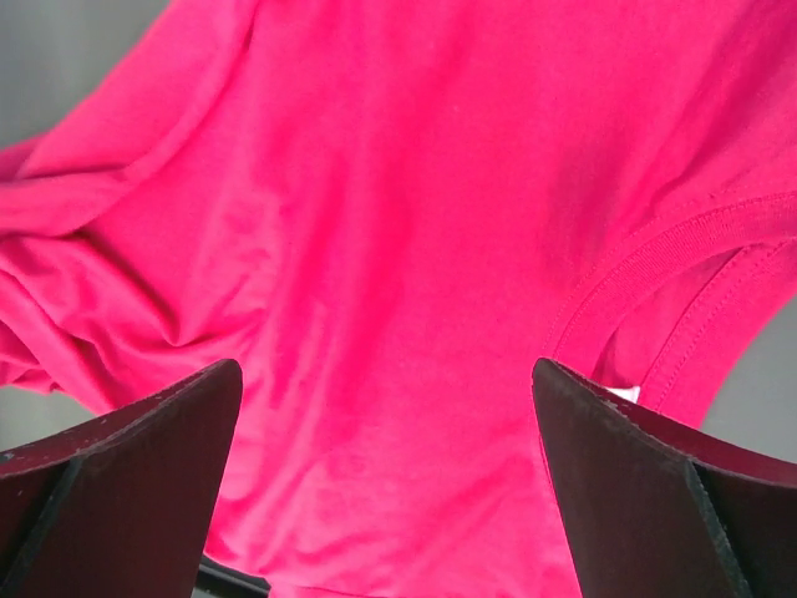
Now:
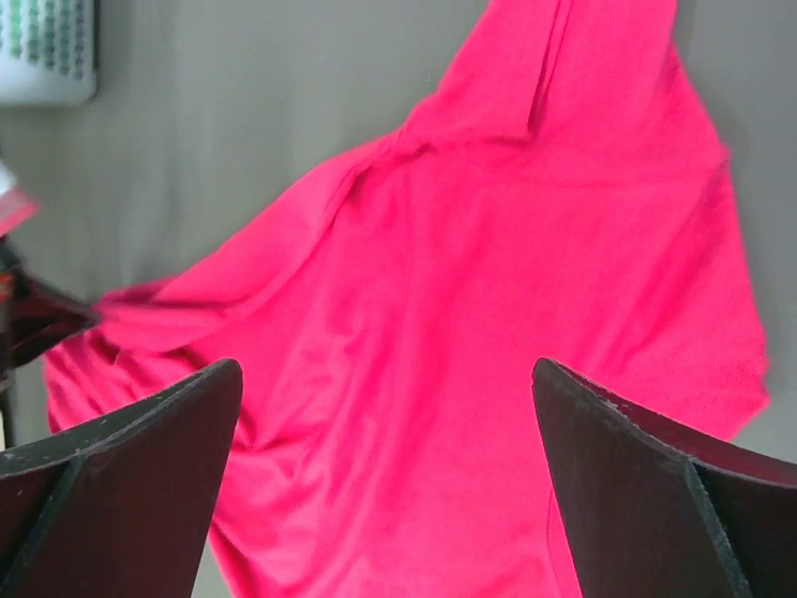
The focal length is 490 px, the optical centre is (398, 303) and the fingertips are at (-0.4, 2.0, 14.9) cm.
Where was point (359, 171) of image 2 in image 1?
out of view
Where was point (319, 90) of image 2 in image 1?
out of view
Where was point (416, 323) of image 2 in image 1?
[372, 167]
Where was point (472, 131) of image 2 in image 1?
out of view
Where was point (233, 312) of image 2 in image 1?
[134, 171]
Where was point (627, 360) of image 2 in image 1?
[659, 200]
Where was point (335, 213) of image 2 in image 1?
[253, 14]
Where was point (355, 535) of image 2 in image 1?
[305, 440]
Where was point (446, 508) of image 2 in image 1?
[415, 406]
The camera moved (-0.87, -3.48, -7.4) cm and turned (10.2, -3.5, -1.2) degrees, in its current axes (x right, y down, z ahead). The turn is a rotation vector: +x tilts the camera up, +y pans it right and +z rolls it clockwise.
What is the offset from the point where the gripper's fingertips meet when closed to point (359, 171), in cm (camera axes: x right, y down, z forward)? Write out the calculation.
In image 1: out of view, so can't triangulate
Depth: about 31.2 cm
Right of the camera = (x - centre x) * depth / focal length = (359 - 398) * 31.2 / 490 = -2.5 cm
Down from the camera = (y - centre y) * depth / focal length = (171 - 303) * 31.2 / 490 = -8.4 cm
From the fingertips = (right, down, depth) - fingertips = (-2.5, -8.4, 31.2) - (-0.4, 2.0, 14.9) = (-2.1, -10.4, 16.3) cm
Would closing now pinch that exact spot? no
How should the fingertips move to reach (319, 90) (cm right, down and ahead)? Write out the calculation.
In image 1: out of view, so can't triangulate
Depth: about 33.2 cm
Right of the camera = (x - centre x) * depth / focal length = (319 - 398) * 33.2 / 490 = -5.4 cm
Down from the camera = (y - centre y) * depth / focal length = (90 - 303) * 33.2 / 490 = -14.4 cm
From the fingertips = (right, down, depth) - fingertips = (-5.4, -14.4, 33.2) - (-0.4, 2.0, 14.9) = (-5.0, -16.4, 18.3) cm
Would closing now pinch that exact spot? no
